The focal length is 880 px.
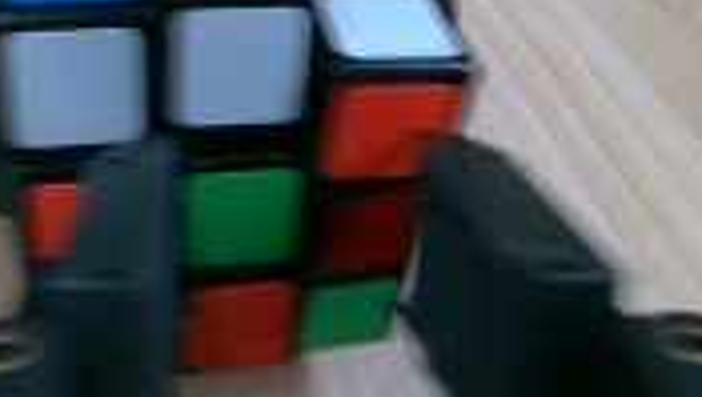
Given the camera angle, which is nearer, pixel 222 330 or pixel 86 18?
pixel 86 18

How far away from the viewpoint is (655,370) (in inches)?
2.76

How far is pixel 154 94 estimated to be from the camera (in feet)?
0.29

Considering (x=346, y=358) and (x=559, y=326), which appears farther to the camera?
(x=346, y=358)

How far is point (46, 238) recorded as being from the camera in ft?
0.30

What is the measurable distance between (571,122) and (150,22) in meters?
0.14

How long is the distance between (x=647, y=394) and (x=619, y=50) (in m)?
0.16

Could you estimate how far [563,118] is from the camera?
0.20 m

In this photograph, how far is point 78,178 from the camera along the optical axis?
0.297 feet

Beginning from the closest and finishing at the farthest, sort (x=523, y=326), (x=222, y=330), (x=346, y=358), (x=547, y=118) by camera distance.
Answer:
(x=523, y=326)
(x=222, y=330)
(x=346, y=358)
(x=547, y=118)

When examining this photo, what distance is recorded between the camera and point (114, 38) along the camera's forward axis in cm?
8.4

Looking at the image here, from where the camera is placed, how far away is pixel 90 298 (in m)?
0.07

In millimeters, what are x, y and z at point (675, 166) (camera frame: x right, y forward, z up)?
(71, 205, 8)

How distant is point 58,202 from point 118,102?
0.044 feet

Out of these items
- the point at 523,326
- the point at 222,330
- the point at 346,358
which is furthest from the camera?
the point at 346,358

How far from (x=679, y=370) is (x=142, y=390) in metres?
0.04

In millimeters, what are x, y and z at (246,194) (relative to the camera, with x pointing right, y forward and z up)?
(-12, 96, 1)

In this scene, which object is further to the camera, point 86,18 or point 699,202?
point 699,202

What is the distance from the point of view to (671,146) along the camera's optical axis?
20.8 cm

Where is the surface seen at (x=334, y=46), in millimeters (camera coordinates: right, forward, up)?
(-2, 87, 15)

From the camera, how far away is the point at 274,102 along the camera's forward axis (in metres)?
0.09

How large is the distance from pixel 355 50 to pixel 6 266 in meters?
0.09

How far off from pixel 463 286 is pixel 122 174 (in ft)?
0.11
